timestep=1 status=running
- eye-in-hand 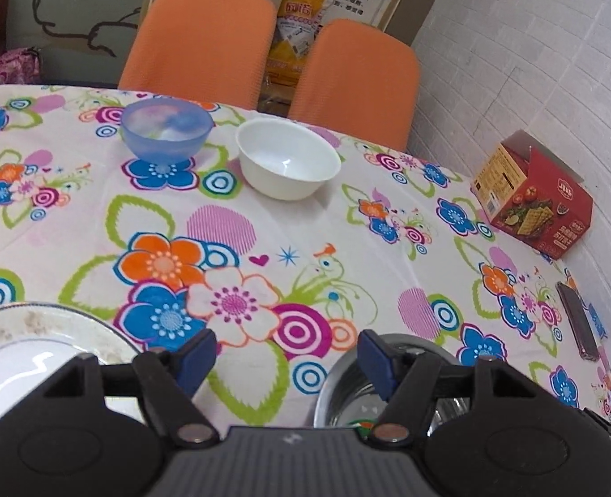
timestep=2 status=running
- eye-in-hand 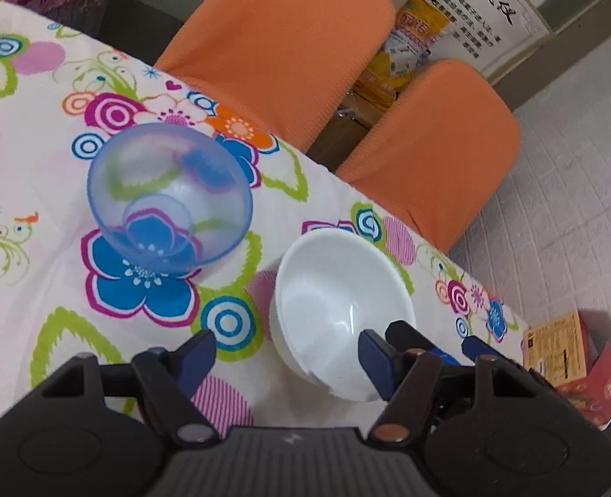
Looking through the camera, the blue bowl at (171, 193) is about 22.0 centimetres away.
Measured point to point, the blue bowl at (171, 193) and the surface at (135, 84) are 12.4 centimetres apart.
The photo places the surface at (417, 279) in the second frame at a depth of 34.0 centimetres.
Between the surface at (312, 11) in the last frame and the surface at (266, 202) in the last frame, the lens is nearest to the surface at (266, 202) in the last frame.
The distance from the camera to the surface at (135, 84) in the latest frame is 24.3 centimetres.
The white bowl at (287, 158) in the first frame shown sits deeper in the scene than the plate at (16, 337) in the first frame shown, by 25.0 centimetres.
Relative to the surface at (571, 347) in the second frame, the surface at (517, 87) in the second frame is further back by 58.2 centimetres.
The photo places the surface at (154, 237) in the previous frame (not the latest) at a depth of 25.9 centimetres.
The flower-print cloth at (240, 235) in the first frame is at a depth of 29.4 centimetres.
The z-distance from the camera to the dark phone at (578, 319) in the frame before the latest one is 42.5 centimetres.
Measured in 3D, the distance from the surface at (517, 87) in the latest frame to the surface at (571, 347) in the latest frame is 101.4 centimetres.
